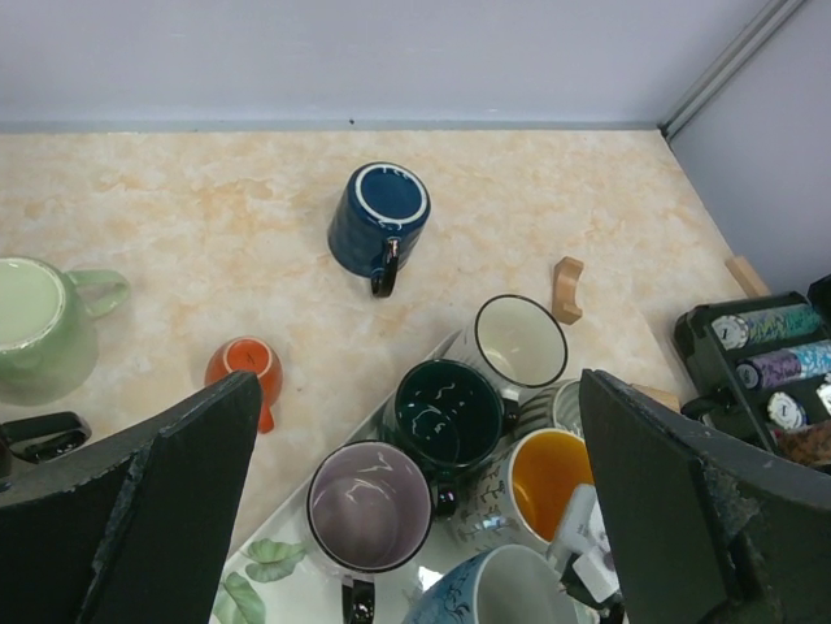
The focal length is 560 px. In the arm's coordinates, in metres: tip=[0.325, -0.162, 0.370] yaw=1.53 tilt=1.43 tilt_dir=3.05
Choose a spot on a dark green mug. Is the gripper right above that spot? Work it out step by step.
Dark green mug: at (444, 423)
Where the gripper would land: (278, 564)
Gap right in the image ≈ 0.125 m
Gap up in the image ≈ 0.116 m
Image right, in the arm's axes = (cos(yaw), sin(yaw)) = (cos(1.53), sin(1.53)) = (0.041, 0.999)
Image up, in the arm's axes = (-sin(yaw), cos(yaw)) = (-0.999, 0.041)
Move = gap right · image right + gap up · image up = 0.125 · (0.041, 0.999) + 0.116 · (-0.999, 0.041) = (-0.111, 0.130) m
Target = tip + move = (0.325, -0.162) + (-0.111, 0.130) = (0.214, -0.032) m
Distance to move = √((-0.111)² + 0.130²) = 0.171 m
Lined up (within 0.02 m)? 0.171 ≥ 0.02, so no
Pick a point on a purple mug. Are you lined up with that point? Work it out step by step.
Purple mug: at (369, 501)
Where the gripper would land: (278, 564)
Gap right in the image ≈ 0.064 m
Gap up in the image ≈ 0.048 m
Image right, in the arm's axes = (cos(yaw), sin(yaw)) = (cos(1.53), sin(1.53)) = (0.041, 0.999)
Image up, in the arm's axes = (-sin(yaw), cos(yaw)) = (-0.999, 0.041)
Move = gap right · image right + gap up · image up = 0.064 · (0.041, 0.999) + 0.048 · (-0.999, 0.041) = (-0.045, 0.066) m
Target = tip + move = (0.325, -0.162) + (-0.045, 0.066) = (0.280, -0.096) m
Distance to move = √((-0.045)² + 0.066²) = 0.080 m
Lined up (within 0.02 m)? 0.080 ≥ 0.02, so no
